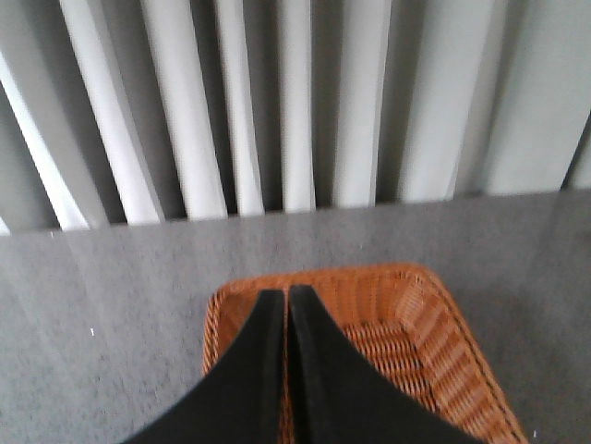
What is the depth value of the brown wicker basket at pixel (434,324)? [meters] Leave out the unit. 0.462
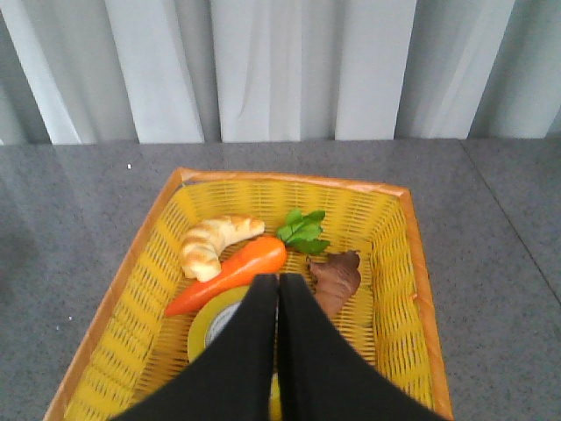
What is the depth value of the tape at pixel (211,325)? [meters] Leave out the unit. 0.390
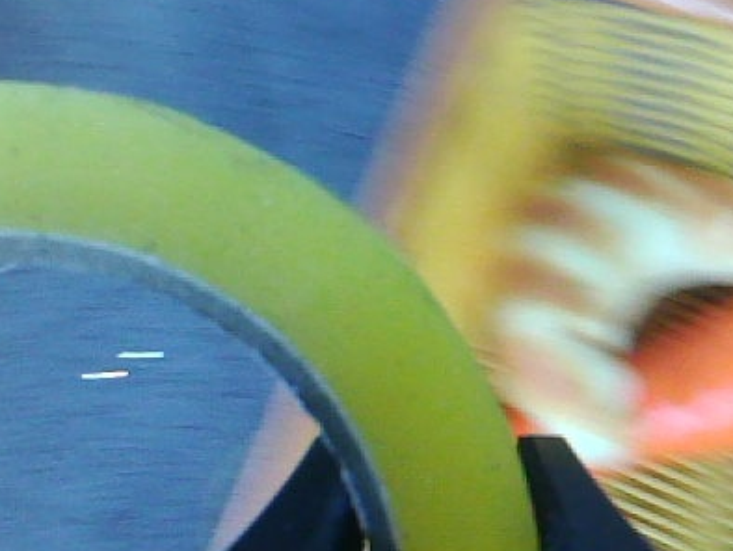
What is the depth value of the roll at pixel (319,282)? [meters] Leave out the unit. 0.085
